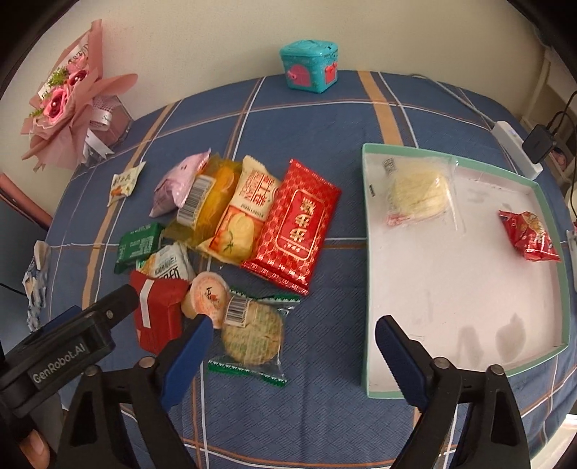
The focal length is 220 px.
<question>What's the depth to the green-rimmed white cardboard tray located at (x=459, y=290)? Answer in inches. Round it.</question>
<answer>6 in.</answer>
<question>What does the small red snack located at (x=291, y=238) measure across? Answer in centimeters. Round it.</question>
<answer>Something like 5 cm.</answer>
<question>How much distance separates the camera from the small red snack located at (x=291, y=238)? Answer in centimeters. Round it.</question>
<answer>18 cm, roughly.</answer>
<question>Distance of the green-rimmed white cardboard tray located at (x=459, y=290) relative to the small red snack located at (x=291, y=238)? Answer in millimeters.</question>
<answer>It's about 166 mm.</answer>
